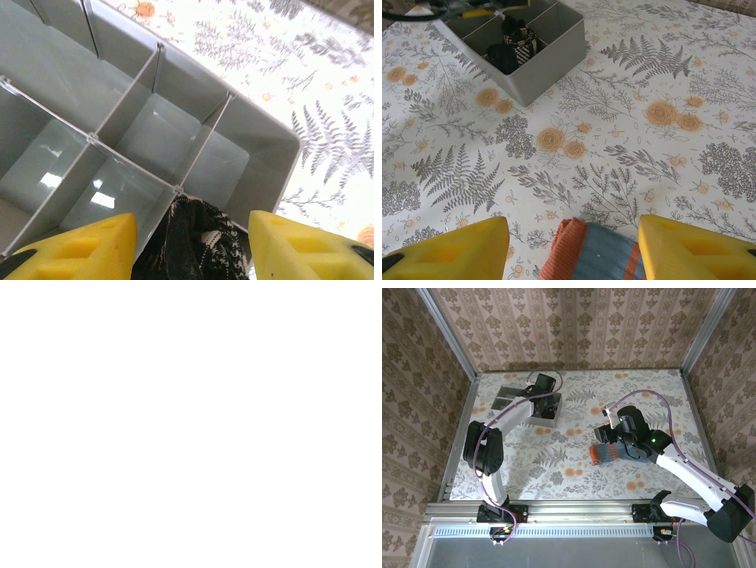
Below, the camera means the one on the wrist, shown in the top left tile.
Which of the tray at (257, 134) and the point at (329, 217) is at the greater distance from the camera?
point at (329, 217)
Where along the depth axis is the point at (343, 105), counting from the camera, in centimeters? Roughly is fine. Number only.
28
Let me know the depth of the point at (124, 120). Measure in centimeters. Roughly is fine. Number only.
18
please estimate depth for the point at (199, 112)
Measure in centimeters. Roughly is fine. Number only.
21
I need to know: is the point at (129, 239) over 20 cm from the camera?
No
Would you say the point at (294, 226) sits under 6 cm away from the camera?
No
